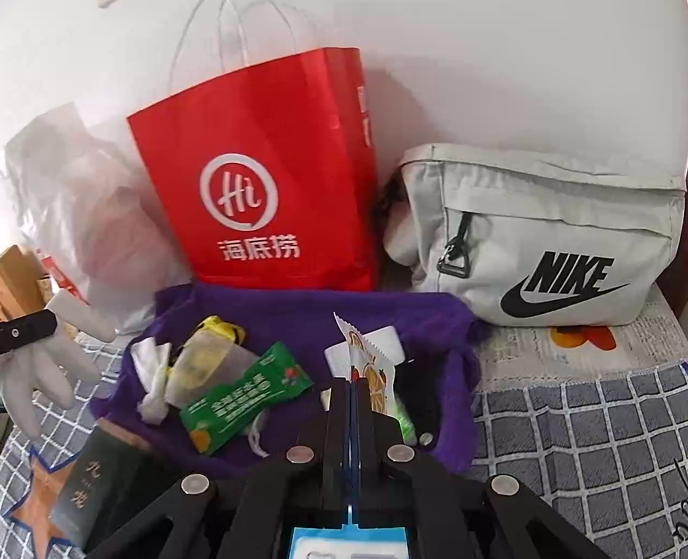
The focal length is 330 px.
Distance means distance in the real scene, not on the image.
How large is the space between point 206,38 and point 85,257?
1.000 ft

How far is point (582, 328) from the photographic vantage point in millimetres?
298

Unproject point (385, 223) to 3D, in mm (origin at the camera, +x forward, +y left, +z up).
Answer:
(368, -46, 62)

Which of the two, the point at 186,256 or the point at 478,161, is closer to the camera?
the point at 478,161

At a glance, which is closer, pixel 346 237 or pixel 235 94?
pixel 235 94

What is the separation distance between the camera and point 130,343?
314 millimetres

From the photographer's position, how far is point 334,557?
13.7 cm

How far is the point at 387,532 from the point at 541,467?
0.141 metres

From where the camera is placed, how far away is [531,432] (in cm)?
22.3

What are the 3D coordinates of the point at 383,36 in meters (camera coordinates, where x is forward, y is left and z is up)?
(0.300, -0.042, 0.272)

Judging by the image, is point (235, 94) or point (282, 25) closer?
point (235, 94)

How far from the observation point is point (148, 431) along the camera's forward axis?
24.8 centimetres

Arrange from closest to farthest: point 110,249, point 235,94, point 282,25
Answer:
point 235,94
point 282,25
point 110,249

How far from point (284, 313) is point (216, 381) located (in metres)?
0.110

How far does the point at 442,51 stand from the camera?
29.8 cm

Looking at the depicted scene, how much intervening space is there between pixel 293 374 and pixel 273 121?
0.754 feet

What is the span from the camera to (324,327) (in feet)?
1.164

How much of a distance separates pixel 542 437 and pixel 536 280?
0.143 metres

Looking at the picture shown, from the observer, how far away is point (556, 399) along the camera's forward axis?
24.3cm

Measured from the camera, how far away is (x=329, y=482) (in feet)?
0.230

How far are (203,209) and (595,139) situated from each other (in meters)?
0.480

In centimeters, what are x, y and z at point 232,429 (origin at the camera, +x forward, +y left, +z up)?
(26.2, 9.9, -13.1)

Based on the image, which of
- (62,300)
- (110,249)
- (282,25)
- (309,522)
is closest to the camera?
(309,522)
